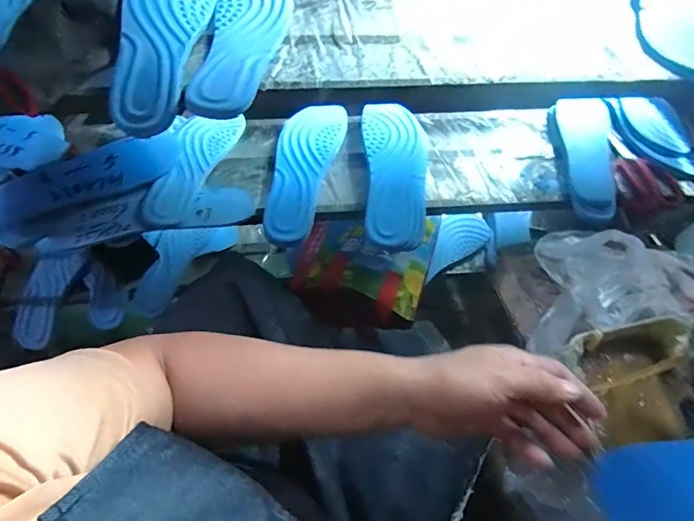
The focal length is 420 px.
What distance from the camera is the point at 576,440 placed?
1.106 ft

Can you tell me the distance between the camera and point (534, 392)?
0.29m

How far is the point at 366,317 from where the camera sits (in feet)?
2.12

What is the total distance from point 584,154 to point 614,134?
0.07 meters

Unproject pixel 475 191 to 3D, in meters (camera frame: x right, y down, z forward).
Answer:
(0.184, -0.099, 0.609)

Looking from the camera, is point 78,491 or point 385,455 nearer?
point 78,491

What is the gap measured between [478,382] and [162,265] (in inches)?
25.25

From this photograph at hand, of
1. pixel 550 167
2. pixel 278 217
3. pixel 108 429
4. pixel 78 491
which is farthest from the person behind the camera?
pixel 550 167

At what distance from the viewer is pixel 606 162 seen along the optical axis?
0.63m

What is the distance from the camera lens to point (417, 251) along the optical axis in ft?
2.21

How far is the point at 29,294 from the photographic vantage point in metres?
0.71

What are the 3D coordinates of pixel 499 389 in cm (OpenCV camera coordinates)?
(10.8, 9.1, 29.5)

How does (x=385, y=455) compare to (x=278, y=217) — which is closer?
(x=385, y=455)

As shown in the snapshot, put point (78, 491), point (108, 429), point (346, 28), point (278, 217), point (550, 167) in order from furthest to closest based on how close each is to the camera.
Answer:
point (550, 167) > point (278, 217) > point (346, 28) > point (108, 429) > point (78, 491)

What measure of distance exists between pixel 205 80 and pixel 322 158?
18.3cm

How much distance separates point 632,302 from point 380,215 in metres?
0.30

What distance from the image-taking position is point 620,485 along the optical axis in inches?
11.54

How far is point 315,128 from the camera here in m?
0.64

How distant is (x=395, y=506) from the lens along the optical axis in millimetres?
407

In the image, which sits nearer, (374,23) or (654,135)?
(374,23)

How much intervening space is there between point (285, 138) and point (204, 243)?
0.26 meters

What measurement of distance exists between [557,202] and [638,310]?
8.42 inches

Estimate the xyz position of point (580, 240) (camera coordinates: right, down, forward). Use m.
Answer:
(0.270, -0.023, 0.488)
